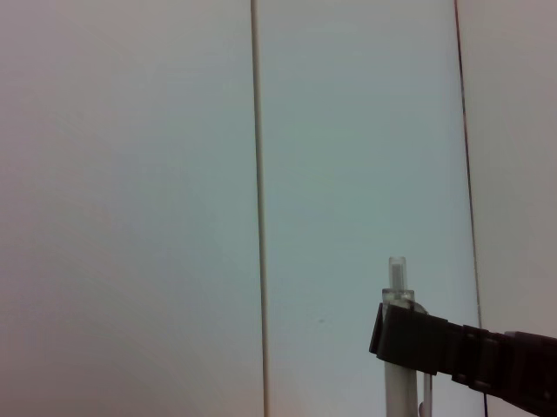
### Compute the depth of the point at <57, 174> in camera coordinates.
377 mm

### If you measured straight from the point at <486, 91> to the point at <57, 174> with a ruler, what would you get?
588 mm

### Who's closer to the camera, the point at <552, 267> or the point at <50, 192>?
the point at <50, 192>

